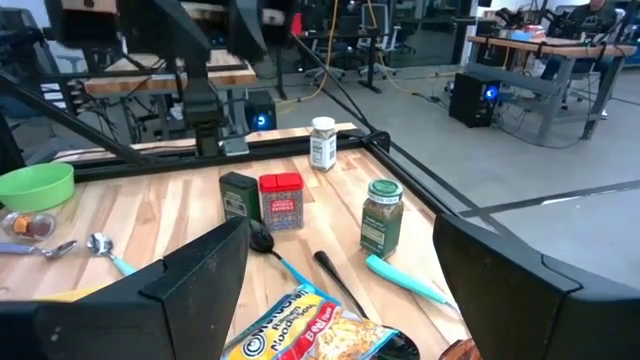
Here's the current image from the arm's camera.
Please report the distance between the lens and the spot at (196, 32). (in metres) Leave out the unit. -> 0.211
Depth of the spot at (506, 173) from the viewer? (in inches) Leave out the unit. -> 100.2
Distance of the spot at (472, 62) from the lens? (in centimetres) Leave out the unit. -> 353.6
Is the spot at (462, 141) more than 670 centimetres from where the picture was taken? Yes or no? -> No.
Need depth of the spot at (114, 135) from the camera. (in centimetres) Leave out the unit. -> 167.1
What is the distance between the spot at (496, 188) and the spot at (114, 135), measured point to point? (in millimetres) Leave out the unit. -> 2452
